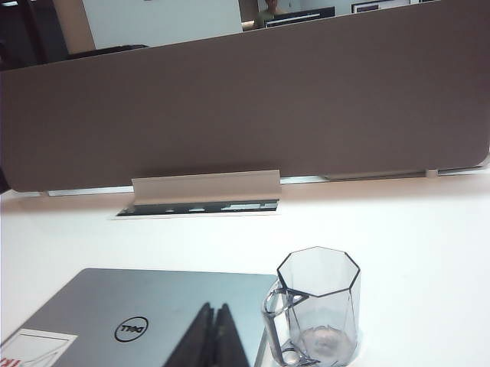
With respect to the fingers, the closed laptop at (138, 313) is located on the left.
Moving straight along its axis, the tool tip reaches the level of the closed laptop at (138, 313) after 226 millimeters.
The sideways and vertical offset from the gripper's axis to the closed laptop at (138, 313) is 137 millimeters left and 293 millimeters down.
